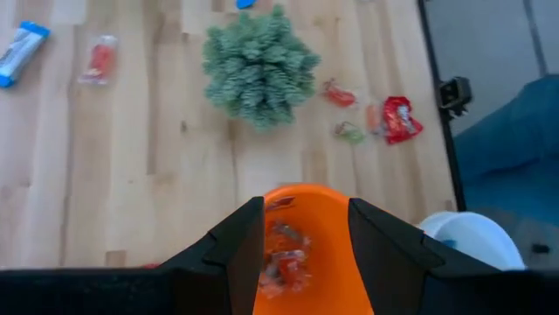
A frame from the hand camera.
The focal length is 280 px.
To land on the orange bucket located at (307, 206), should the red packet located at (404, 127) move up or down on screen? down
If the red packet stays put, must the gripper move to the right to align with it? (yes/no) yes
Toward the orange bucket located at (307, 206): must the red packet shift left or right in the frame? left
